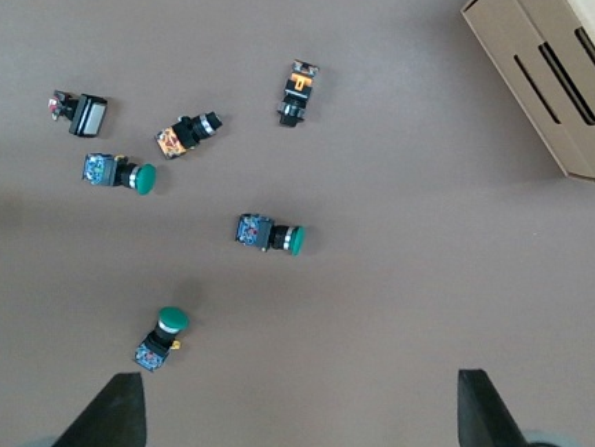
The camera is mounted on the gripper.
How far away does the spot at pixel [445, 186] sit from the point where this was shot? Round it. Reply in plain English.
By my estimate, the spot at pixel [445, 186] is 65 cm from the camera.
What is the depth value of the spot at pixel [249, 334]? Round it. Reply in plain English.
The spot at pixel [249, 334] has a depth from the camera of 71 cm.
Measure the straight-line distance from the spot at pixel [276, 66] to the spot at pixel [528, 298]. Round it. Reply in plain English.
The spot at pixel [276, 66] and the spot at pixel [528, 298] sit about 43 cm from each other.
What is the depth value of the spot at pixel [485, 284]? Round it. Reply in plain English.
The z-distance from the camera to the spot at pixel [485, 284] is 67 cm.
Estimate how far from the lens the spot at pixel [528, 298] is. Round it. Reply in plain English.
The spot at pixel [528, 298] lies at roughly 67 cm from the camera.
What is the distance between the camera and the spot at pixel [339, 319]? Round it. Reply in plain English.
The spot at pixel [339, 319] sits 69 cm from the camera.
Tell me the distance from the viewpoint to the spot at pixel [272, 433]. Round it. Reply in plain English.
The spot at pixel [272, 433] has a depth from the camera of 73 cm.
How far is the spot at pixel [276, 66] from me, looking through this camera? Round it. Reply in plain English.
The distance between the lens and the spot at pixel [276, 66] is 64 cm.
